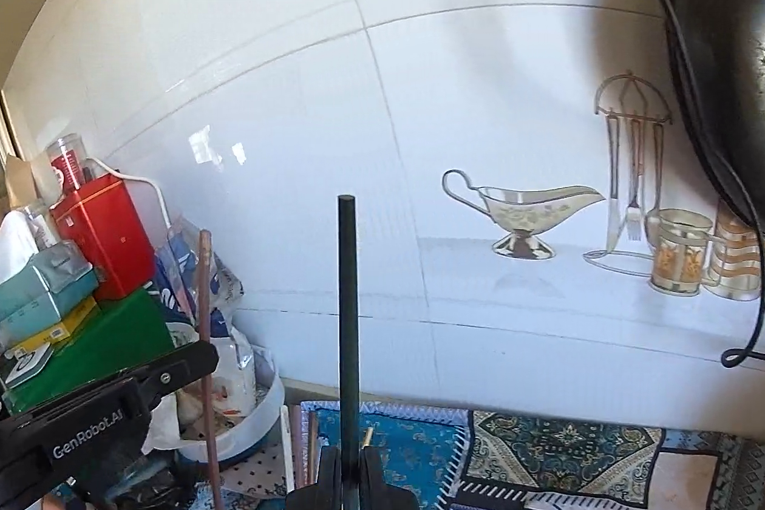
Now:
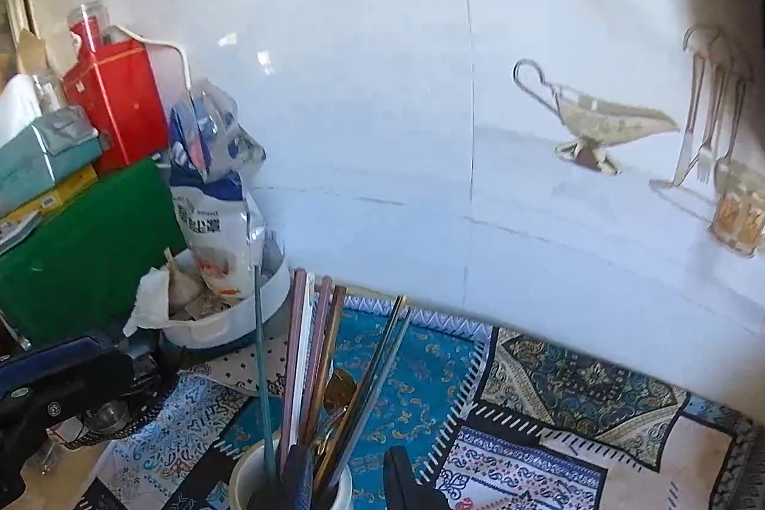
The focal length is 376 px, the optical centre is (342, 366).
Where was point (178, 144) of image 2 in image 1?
[165, 289]
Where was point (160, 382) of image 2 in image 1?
[180, 494]
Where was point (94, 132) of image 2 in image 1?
[89, 266]
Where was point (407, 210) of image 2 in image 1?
[374, 321]
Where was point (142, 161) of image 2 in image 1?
[136, 291]
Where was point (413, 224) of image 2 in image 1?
[382, 332]
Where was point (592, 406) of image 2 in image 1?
[573, 462]
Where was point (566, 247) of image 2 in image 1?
[518, 331]
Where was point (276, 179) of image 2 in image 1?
[257, 303]
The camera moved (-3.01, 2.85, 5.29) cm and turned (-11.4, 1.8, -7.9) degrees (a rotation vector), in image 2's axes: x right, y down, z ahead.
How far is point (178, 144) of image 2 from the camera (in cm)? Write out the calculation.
Same point in image 1: (165, 289)
Lens distortion: too large to triangulate
Depth ≈ 28.1 cm
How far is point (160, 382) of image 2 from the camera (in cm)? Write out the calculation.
Same point in image 1: (180, 494)
Lens distortion: too large to triangulate
Depth ≈ 40.9 cm
